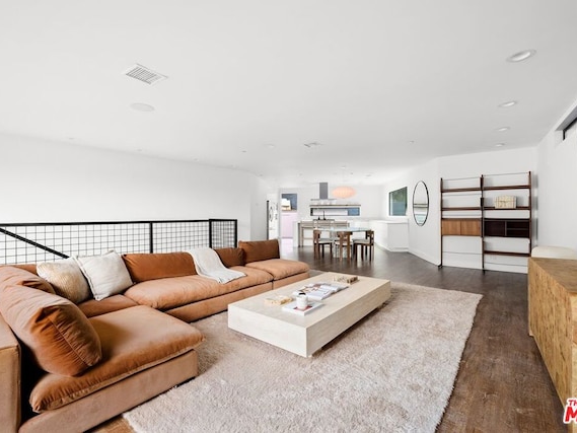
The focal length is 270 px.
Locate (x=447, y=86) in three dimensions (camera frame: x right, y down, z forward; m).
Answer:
(1.62, -1.32, 2.79)

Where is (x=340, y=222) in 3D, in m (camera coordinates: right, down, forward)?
(1.97, 0.23, 10.42)

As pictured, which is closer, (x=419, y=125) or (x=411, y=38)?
(x=411, y=38)

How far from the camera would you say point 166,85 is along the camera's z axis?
277 cm

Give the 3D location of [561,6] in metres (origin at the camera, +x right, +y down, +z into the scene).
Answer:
(1.70, -1.31, 1.71)

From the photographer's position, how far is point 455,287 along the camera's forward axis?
4238mm

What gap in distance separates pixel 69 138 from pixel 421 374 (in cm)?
601

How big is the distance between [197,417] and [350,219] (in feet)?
33.5

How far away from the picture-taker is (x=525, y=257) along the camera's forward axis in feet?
17.1

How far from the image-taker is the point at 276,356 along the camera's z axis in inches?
86.3

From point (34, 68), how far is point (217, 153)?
3.51 metres

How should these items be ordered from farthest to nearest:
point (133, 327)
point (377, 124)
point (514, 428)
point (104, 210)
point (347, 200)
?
point (347, 200) → point (104, 210) → point (377, 124) → point (133, 327) → point (514, 428)

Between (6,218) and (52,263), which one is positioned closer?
(52,263)

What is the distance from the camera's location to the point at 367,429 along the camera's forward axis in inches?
57.7

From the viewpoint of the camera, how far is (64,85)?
9.06 feet

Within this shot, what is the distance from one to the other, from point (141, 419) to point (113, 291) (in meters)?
1.58

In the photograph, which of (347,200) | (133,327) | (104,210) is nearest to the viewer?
(133,327)

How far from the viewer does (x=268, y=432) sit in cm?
144

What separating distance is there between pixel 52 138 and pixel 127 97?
285 centimetres

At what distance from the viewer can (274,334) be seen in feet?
7.32

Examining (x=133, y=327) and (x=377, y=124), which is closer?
(x=133, y=327)

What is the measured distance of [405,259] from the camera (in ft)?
22.7

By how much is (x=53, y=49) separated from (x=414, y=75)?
3.05 meters
